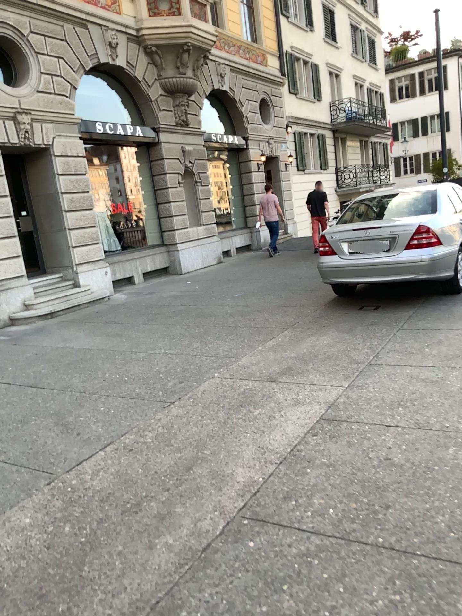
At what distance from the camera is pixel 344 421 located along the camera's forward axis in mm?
3311

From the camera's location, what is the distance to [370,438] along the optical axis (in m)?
3.02

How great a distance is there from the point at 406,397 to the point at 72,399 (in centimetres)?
273

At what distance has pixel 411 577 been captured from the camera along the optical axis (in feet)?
6.32

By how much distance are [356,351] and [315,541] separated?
270cm

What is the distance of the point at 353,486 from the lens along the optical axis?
257 cm

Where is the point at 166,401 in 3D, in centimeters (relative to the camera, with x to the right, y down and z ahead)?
(-53, 77, 411)

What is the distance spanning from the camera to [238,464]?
296 centimetres

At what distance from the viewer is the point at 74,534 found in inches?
99.3

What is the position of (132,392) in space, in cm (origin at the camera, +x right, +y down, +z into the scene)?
(-86, 74, 441)

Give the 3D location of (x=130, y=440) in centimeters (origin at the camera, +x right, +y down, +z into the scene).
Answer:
(-69, 91, 348)

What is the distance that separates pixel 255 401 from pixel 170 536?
5.32 feet

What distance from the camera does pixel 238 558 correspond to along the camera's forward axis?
2170mm

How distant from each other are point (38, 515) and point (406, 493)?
1.90 meters

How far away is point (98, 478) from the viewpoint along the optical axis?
3.01 metres

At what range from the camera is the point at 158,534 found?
242 cm
